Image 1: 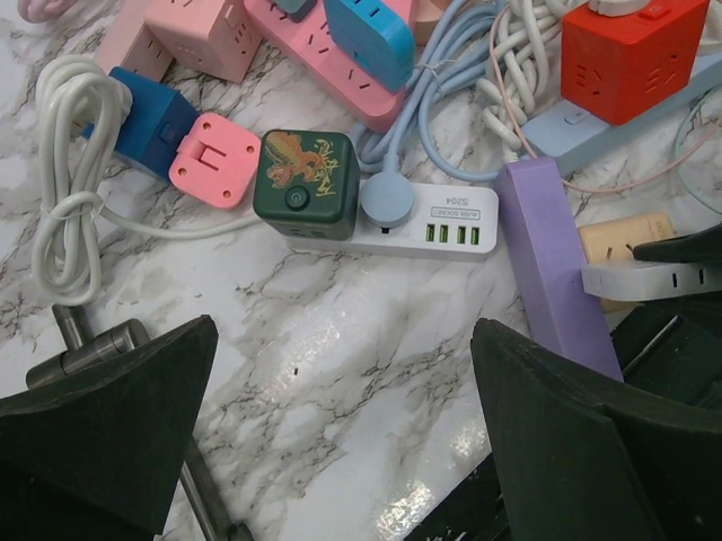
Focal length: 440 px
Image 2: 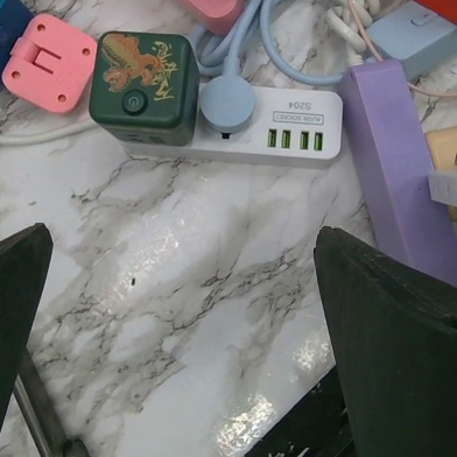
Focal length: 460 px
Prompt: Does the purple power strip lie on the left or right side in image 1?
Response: right

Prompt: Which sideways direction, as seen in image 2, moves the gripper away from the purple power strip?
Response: left

